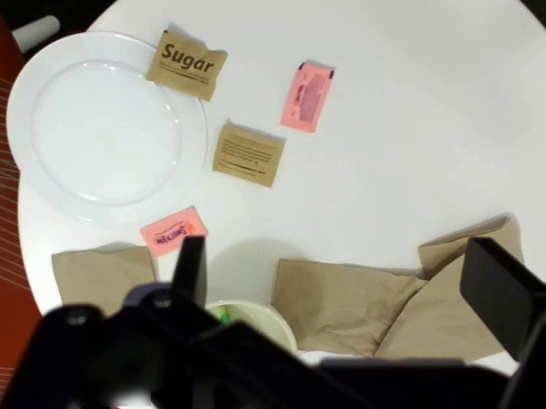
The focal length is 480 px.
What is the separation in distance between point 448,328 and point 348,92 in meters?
0.286

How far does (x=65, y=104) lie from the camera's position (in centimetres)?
43.0

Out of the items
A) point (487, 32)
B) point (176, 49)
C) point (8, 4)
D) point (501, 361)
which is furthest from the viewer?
point (8, 4)

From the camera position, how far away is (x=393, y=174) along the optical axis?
0.497m

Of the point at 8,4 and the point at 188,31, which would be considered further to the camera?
the point at 8,4

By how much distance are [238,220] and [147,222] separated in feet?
0.307

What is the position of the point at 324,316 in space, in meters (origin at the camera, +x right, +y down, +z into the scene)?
(0.056, 0.125, 0.537)

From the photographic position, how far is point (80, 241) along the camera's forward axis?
484 millimetres

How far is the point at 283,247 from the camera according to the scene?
510 mm

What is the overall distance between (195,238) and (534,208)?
488mm

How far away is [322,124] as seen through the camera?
1.540 ft

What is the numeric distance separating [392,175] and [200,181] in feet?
0.645

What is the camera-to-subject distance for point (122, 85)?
0.430 metres

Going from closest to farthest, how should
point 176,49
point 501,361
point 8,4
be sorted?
point 176,49
point 501,361
point 8,4

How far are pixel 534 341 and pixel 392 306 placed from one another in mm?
457

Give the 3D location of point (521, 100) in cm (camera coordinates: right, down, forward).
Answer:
(24.5, -10.3, 48.7)

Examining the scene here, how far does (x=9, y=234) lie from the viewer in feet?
2.443

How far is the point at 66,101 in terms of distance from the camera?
42.9cm

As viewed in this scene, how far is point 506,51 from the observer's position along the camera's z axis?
46.8cm

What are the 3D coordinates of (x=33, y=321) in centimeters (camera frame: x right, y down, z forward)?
(-41.2, 20.1, 79.9)

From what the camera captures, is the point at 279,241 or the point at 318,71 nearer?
the point at 318,71

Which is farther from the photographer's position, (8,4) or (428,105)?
(8,4)

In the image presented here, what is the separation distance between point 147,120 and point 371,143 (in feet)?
0.723
